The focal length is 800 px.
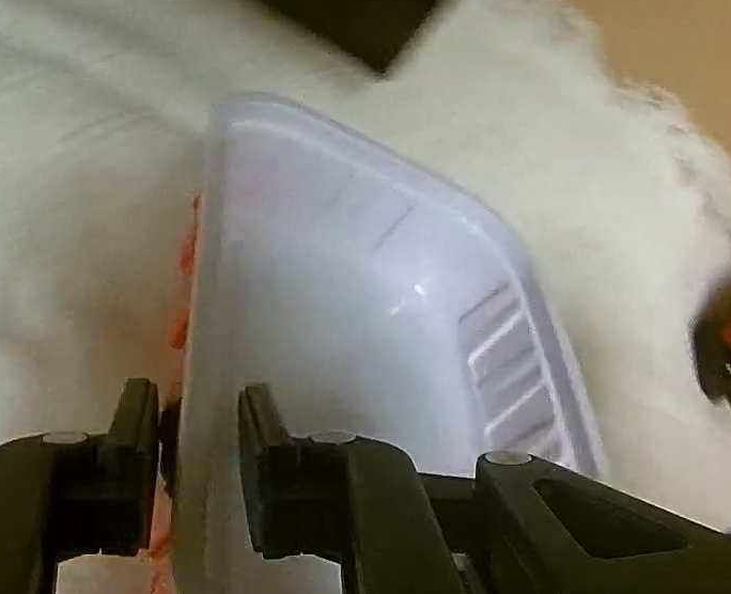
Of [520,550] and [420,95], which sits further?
[420,95]

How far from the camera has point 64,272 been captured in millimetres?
289

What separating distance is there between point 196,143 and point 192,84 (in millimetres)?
30

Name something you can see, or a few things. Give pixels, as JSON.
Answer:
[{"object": "white rectangular plastic tray-like bowl", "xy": [363, 296]}]

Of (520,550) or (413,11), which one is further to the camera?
(413,11)

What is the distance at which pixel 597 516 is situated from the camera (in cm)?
8.7

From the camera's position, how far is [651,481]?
497mm

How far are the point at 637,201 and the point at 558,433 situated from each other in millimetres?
334

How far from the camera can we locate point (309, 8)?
1.076ft

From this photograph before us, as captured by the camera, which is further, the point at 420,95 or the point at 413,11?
the point at 420,95

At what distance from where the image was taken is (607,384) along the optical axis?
50.1 cm

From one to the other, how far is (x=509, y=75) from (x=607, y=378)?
0.203 m

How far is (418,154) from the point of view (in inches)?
16.57

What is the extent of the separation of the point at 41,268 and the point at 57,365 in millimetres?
38

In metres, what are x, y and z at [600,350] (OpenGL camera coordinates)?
(0.153, -0.037, -0.503)

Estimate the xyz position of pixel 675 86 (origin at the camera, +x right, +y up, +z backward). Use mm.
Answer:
(215, 133, -498)

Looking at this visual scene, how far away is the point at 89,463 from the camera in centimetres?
9.9

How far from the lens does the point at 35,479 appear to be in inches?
3.39
